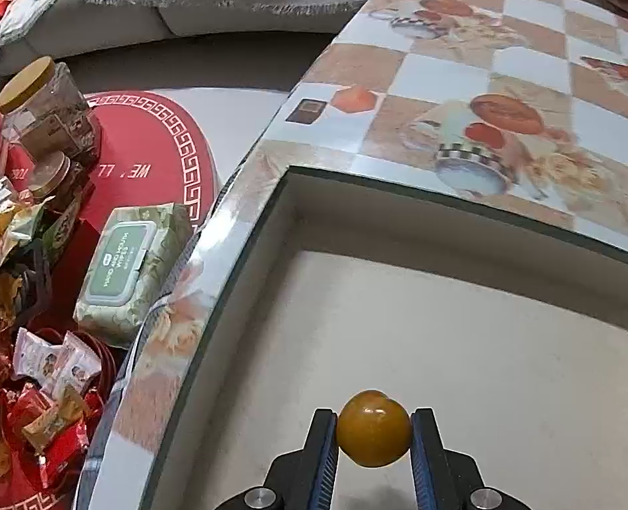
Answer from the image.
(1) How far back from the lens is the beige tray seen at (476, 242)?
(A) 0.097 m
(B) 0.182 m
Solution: B
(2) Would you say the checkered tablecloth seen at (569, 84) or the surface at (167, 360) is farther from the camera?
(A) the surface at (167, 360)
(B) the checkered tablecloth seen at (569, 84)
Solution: B
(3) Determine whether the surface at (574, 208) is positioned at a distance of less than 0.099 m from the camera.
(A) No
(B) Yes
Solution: A
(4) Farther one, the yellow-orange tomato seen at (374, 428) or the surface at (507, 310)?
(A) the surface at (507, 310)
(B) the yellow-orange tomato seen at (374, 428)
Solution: A
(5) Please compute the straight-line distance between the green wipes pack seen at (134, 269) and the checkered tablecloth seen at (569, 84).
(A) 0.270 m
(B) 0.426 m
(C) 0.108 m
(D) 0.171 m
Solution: B
